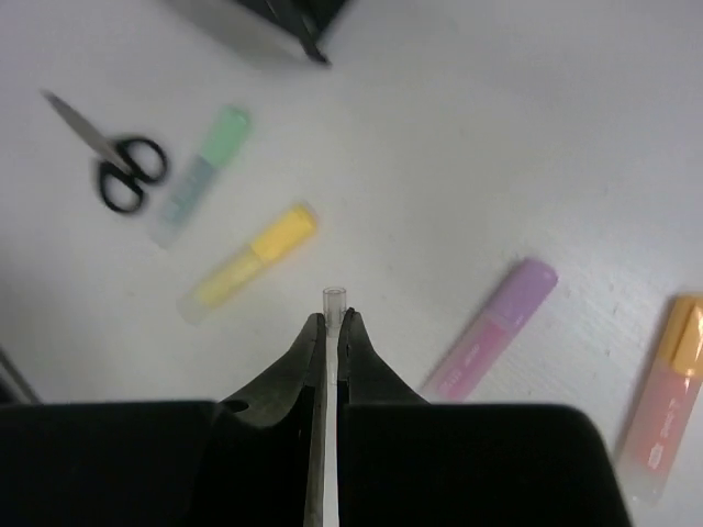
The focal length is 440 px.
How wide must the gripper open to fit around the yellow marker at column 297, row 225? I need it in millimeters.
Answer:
21
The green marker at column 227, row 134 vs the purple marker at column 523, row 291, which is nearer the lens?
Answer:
purple marker
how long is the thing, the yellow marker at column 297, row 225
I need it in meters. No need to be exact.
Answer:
0.12
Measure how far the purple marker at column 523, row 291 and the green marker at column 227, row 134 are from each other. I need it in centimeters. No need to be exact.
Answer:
23
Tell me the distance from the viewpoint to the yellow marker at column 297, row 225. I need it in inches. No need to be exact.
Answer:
12
